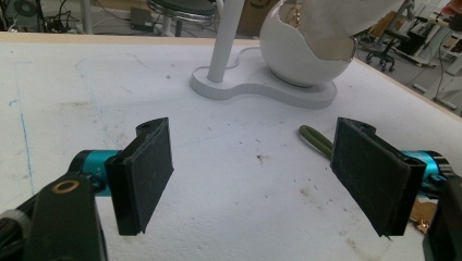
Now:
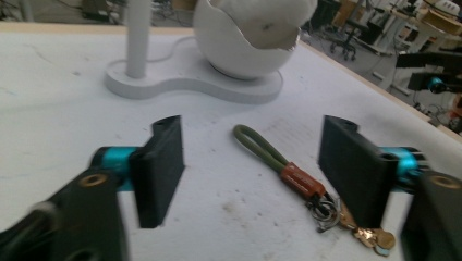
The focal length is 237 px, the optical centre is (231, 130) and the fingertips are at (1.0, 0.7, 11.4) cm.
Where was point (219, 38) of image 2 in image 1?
[286, 49]
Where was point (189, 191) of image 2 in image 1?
[271, 176]
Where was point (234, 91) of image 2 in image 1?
[296, 97]
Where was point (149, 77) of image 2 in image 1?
[226, 82]
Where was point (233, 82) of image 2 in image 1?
[293, 88]
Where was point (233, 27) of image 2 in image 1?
[301, 40]
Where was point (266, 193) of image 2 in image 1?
[333, 184]
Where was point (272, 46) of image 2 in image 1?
[333, 57]
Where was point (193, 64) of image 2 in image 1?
[255, 72]
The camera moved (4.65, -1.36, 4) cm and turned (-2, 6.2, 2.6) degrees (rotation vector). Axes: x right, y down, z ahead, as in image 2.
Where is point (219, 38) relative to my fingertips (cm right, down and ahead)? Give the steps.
In image 1: (286, 49)
Lens distortion: small
With the camera's turn undone = (286, 49) rotated by (2, -6.2, -2.6) degrees = (256, 39)
Shift in x = 256 − 219 = 37 px
Pixels from centre = 256 − 231 = 25 px
Depth = (focal length × move right − pixels from centre × move ahead) ÷ shift = (237 × 4.65 − 25 × 4) ÷ 37 = (1102.05 − 100) ÷ 37 = 1002.05 ÷ 37 = 27.1 cm
Right of the camera = (x − centre x) × depth ÷ focal length = (219 − 231) × 27.1 ÷ 237 = -1.4 cm
Down from the camera = (y − centre y) × depth ÷ focal length = (38 − 130) × 27.1 ÷ 237 = -10.5 cm
Offset = (right, down, depth) − fingertips = (-1.4, -10.5, 27.1) − (1.0, 0.7, 11.4) = (-2.4, -11.2, 15.7) cm
Would the fingertips close on that exact spot? no
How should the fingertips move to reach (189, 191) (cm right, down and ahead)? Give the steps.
In image 1: (271, 176)
Lens distortion: small
With the camera's turn undone = (271, 176) rotated by (2, -6.2, -2.6) degrees = (247, 166)
Shift in x = 247 − 189 = 58 px
Pixels from centre = 247 − 231 = 16 px
Depth = (focal length × move right − pixels from centre × move ahead) ÷ shift = (237 × 4.65 − 16 × 4) ÷ 58 = (1102.05 − 64) ÷ 58 = 1038.05 ÷ 58 = 17.9 cm
Right of the camera = (x − centre x) × depth ÷ focal length = (189 − 231) × 17.9 ÷ 237 = -3.2 cm
Down from the camera = (y − centre y) × depth ÷ focal length = (191 − 130) × 17.9 ÷ 237 = 4.6 cm
Offset = (right, down, depth) − fingertips = (-3.2, 4.6, 17.9) − (1.0, 0.7, 11.4) = (-4.2, 3.9, 6.5) cm
Would the fingertips close on that exact spot? no
